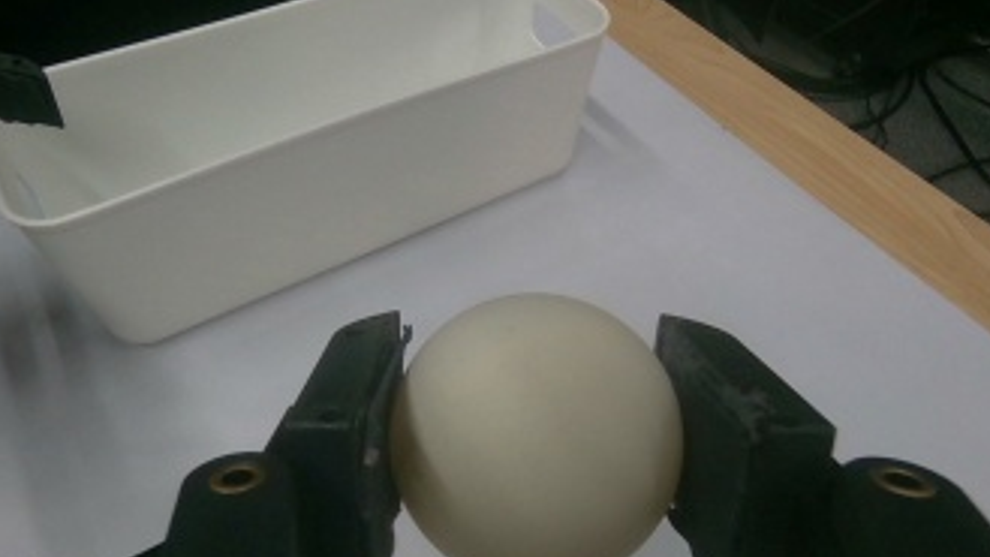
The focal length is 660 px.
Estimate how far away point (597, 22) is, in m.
0.321
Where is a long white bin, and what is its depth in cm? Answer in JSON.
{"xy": [191, 206], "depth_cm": 26.0}
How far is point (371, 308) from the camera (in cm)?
33.2
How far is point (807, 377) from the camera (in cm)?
31.2
